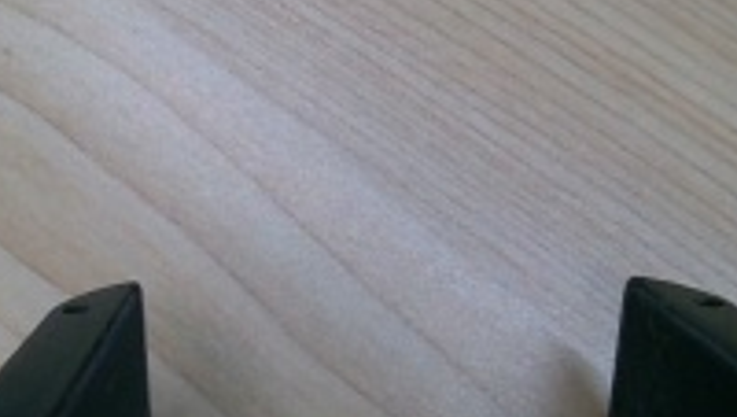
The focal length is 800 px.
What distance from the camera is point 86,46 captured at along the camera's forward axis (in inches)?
5.08

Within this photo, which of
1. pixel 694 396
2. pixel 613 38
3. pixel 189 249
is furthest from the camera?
pixel 613 38

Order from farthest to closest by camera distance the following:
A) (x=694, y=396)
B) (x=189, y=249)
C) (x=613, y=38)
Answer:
(x=613, y=38) → (x=189, y=249) → (x=694, y=396)

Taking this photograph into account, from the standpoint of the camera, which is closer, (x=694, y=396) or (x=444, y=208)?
(x=694, y=396)

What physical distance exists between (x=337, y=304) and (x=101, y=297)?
38 millimetres

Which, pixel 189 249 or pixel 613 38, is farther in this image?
pixel 613 38

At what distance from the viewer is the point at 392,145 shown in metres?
0.125

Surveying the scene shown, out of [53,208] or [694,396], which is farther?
[53,208]

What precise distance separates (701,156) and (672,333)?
55 mm

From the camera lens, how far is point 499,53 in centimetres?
13.4

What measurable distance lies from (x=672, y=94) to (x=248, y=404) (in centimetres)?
8.3

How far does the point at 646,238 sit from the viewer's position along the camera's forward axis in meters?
0.122

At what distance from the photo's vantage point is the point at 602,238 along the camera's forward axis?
12.2 cm

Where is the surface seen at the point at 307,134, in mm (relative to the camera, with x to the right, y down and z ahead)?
(-10, -11, 125)

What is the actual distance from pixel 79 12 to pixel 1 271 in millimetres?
46

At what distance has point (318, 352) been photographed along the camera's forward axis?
0.363ft

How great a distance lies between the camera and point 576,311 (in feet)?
0.382

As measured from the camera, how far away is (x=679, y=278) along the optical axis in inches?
4.74

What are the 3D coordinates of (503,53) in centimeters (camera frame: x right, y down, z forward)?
(2.1, -2.5, 13.4)

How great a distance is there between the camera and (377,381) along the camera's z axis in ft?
0.359

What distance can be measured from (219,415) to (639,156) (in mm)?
75

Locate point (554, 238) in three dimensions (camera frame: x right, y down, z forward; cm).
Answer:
(2.7, 0.5, 12.1)
